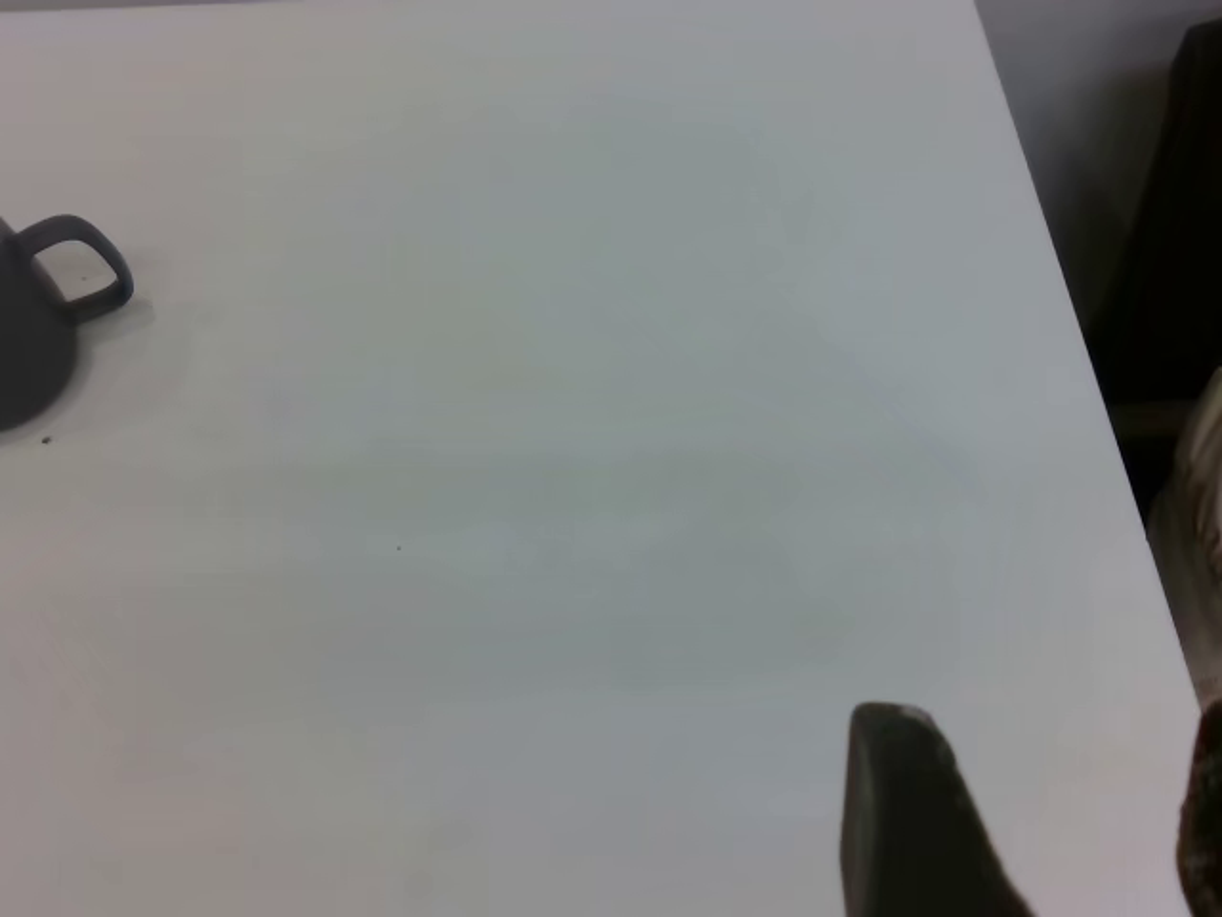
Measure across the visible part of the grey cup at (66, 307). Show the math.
Actual span ≈ 8.4 cm
Edges: (66, 214), (66, 388)
Span in the image = 388 − 214 = 174 px
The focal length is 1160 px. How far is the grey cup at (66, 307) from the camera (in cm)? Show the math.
Distance = focal length × actual span / span in the image = 1160 × 8.4 / 174 = 56.0 cm
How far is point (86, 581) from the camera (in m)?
0.520
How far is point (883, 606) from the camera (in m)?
0.506
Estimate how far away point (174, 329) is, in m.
0.592
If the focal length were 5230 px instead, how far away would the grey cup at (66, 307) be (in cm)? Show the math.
Distance = focal length × actual span / span in the image = 5230 × 8.4 / 174 = 252.5 cm
